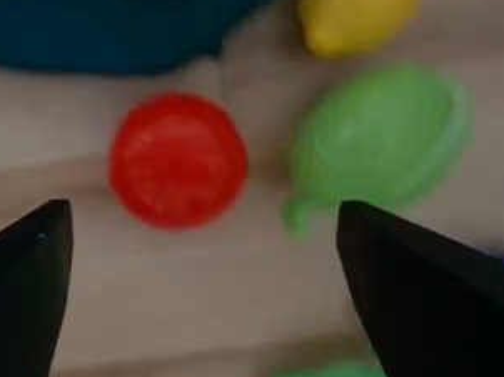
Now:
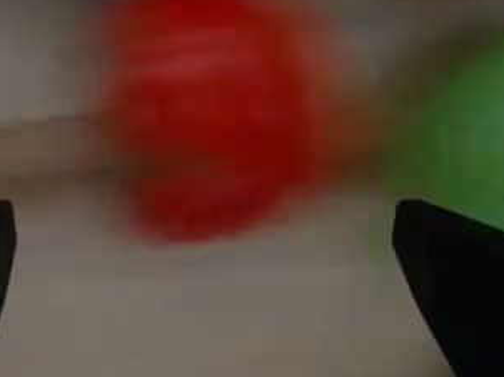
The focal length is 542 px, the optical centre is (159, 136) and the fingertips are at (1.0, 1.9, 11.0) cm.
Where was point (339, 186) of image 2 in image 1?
[258, 191]
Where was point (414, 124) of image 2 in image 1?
[295, 145]
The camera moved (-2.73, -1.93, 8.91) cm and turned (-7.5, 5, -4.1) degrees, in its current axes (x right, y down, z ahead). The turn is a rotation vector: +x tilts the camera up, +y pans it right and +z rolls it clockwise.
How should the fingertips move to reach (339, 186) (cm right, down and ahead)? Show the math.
Match in image 1: (258, 191)
Lens distortion: small
Corrected for the turn = (258, 191) rotated by (7.5, -5, 4.1) degrees = (208, 125)
Disparity in x = 208 - 339 = -131 px
Pixels from centre = 208 - 159 = 49 px
Depth = (focal length * move right - pixels from centre * move ahead) / disparity = (542 * (-2.73) - 49 * 8.91) / (-131) = (-1479.66 - 436.59) / (-131) = -1916.25 / (-131) = 14.6 cm
Right of the camera = (x - centre x) * depth / focal length = (339 - 159) * 14.6 / 542 = 4.8 cm
Down from the camera = (y - centre y) * depth / focal length = (186 - 136) * 14.6 / 542 = 1.3 cm
Offset = (right, down, depth) - fingertips = (4.8, 1.3, 14.6) - (1.0, 1.9, 11.0) = (3.8, -0.6, 3.6) cm
Between the fingers? no
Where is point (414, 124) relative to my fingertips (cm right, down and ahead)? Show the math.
Match in image 1: (295, 145)
Lens distortion: small
Corrected for the turn = (295, 145) rotated by (7.5, -5, 4.1) degrees = (248, 82)
Disparity in x = 248 - 414 = -166 px
Pixels from centre = 248 - 159 = 89 px
Depth = (focal length * move right - pixels from centre * move ahead) / disparity = (542 * (-2.73) - 89 * 8.91) / (-166) = (-1479.66 - 792.99) / (-166) = -2272.65 / (-166) = 13.7 cm
Right of the camera = (x - centre x) * depth / focal length = (414 - 159) * 13.7 / 542 = 6.4 cm
Down from the camera = (y - centre y) * depth / focal length = (124 - 136) * 13.7 / 542 = -0.3 cm
Offset = (right, down, depth) - fingertips = (6.4, -0.3, 13.7) - (1.0, 1.9, 11.0) = (5.4, -2.2, 2.7) cm
Between the fingers? no
